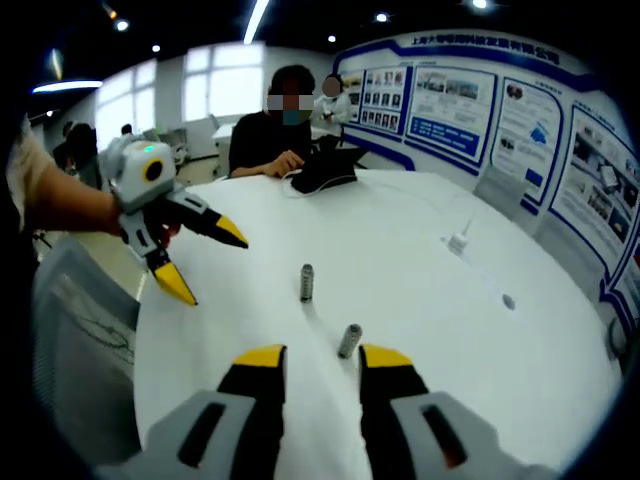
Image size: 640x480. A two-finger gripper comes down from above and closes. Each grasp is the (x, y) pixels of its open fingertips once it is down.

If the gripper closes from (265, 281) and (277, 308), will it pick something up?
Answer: No

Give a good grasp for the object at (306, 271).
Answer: [[297, 294], [315, 276]]

